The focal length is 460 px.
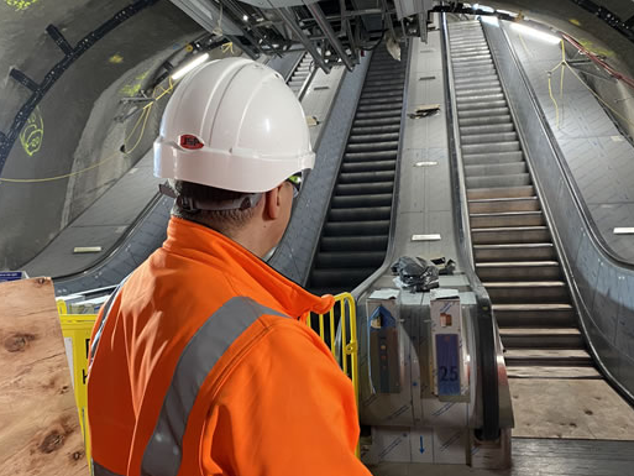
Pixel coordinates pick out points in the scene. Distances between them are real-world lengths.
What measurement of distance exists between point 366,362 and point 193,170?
300cm

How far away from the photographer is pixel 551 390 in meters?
4.48

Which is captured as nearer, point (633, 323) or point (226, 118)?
point (226, 118)

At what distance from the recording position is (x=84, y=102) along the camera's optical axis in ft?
24.9

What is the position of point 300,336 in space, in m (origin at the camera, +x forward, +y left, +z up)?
(0.79, 0.03, -0.17)

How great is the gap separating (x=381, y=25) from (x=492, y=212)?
3506 mm

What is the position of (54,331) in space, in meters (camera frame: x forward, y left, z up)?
(1.34, 0.75, -0.27)

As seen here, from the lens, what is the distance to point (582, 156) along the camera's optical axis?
671 centimetres

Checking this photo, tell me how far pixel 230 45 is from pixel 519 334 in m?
8.75

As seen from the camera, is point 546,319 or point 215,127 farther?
point 546,319

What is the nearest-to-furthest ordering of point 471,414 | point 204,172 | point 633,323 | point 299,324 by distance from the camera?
1. point 299,324
2. point 204,172
3. point 471,414
4. point 633,323

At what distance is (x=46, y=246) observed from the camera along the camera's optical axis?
7.07m

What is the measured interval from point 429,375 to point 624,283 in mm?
2402

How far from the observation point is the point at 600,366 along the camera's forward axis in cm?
486

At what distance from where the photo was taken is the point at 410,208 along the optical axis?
6.85 m

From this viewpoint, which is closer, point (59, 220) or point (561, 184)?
point (561, 184)

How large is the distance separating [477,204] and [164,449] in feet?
23.4

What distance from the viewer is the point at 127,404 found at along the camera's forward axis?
952 mm

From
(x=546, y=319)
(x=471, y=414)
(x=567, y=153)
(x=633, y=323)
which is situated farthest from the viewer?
(x=567, y=153)

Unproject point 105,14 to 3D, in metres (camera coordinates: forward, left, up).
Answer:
(6.36, 2.88, 3.06)

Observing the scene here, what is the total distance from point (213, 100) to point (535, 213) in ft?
22.1

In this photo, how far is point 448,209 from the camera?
6.63 meters

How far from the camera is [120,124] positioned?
29.2 ft
